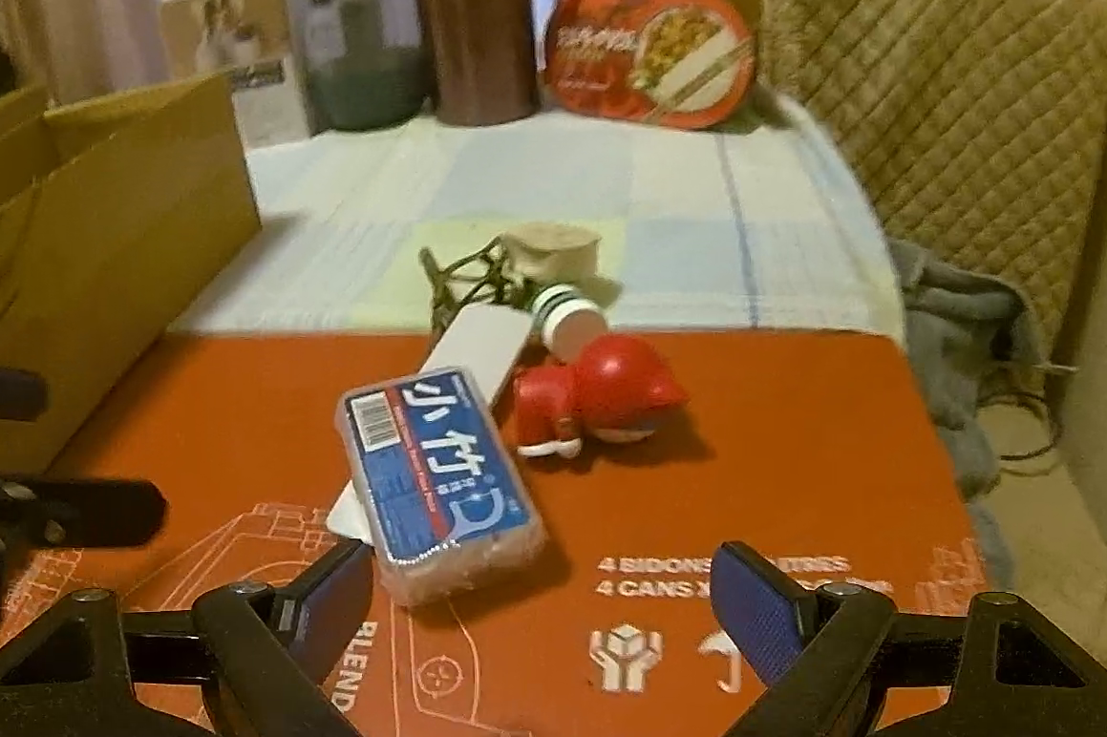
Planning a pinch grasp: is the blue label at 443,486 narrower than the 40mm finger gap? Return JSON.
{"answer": false}
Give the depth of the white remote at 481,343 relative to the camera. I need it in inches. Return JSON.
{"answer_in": 13.5}
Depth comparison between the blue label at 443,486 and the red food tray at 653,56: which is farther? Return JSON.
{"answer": "red food tray"}
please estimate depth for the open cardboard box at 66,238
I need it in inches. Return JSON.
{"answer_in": 12.5}
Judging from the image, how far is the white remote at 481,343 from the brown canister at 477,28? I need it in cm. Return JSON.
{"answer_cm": 39.9}
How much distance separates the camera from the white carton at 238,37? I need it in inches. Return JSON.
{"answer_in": 23.5}
